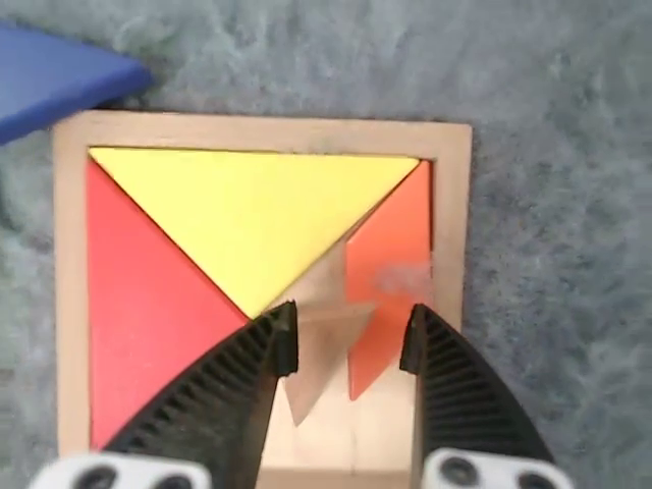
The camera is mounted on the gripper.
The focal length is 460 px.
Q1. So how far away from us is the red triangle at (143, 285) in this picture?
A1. 13.8 cm

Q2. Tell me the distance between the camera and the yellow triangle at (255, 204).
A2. 13.8 cm

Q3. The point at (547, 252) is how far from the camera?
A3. 14.6 cm

